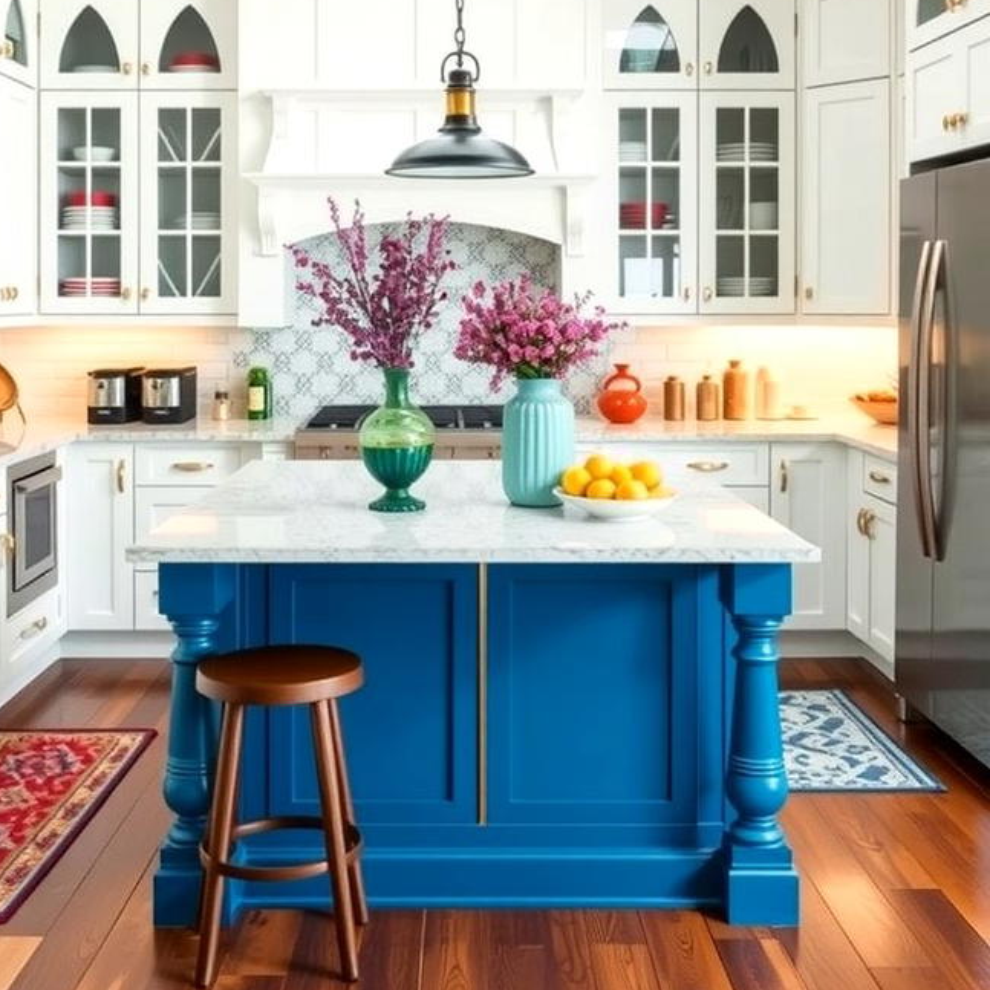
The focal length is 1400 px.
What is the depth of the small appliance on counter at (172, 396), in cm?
558.2
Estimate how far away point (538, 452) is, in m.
3.373
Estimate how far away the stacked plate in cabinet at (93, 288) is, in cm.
562.9
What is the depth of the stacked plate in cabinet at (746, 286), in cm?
561.3
